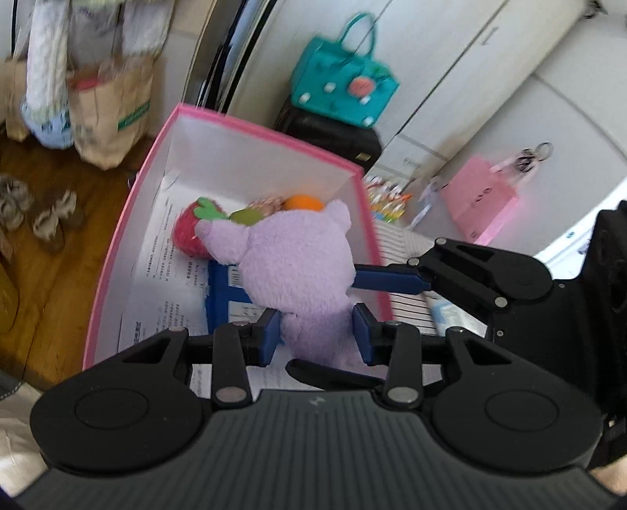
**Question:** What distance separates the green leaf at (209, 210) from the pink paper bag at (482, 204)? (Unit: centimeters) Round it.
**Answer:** 105 cm

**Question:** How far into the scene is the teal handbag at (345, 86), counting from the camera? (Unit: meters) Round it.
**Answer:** 0.78 m

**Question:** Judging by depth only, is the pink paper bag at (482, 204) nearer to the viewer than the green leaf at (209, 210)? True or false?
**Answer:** false

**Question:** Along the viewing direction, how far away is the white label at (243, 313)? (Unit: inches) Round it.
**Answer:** 10 in

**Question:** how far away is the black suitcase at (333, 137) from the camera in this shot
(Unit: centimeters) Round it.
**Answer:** 88 cm

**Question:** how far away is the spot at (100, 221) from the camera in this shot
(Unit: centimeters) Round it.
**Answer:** 86 cm

